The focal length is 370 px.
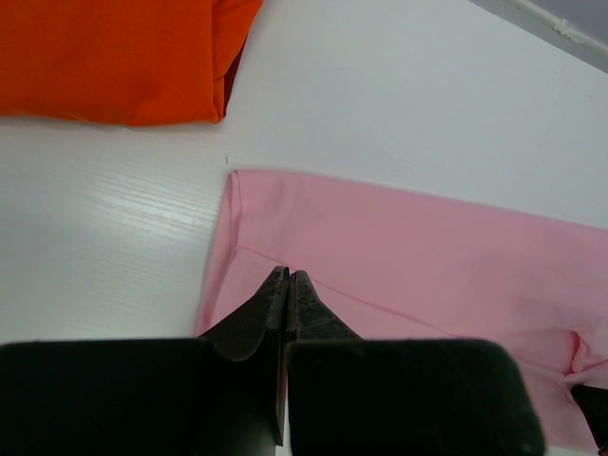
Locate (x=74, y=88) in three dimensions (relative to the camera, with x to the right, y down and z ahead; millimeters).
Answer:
(-160, -99, 253)

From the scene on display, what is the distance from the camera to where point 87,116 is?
0.889 feet

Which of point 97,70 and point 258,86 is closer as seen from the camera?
point 97,70

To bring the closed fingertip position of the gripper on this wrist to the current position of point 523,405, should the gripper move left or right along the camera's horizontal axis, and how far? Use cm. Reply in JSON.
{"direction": "right", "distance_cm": 2.5}

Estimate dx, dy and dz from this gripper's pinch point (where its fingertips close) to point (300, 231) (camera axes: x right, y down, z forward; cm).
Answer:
(0.1, -1.8, 18.0)

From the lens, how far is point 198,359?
36 millimetres

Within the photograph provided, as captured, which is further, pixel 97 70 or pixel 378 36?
pixel 378 36

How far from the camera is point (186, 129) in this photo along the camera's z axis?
30.8 centimetres

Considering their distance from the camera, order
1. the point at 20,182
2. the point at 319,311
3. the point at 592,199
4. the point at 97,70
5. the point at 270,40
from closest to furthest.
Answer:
the point at 319,311, the point at 97,70, the point at 20,182, the point at 270,40, the point at 592,199

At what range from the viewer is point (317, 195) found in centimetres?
33.4

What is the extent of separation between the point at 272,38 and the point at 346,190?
0.150 m

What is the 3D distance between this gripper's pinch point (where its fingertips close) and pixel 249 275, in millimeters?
174

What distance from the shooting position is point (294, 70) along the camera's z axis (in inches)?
13.09

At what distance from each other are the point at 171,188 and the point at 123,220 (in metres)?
0.045

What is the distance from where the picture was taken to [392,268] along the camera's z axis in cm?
35.2

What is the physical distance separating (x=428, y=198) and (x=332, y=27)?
185 millimetres

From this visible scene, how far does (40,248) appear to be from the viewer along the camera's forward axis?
10.97 inches

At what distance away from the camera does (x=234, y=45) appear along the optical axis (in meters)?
0.291

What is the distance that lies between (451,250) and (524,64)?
8.72 inches

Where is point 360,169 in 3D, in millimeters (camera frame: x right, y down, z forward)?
(50, -59, 346)

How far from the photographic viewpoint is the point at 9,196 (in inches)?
10.78

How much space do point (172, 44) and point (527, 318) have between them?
417 millimetres

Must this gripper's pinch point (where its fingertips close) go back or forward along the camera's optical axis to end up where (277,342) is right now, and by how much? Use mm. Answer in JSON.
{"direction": "back", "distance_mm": 71}

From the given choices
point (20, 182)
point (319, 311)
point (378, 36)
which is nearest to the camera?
point (319, 311)

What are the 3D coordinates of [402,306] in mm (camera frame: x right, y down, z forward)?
(91, 70, 354)

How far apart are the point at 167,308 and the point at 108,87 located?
0.560ft
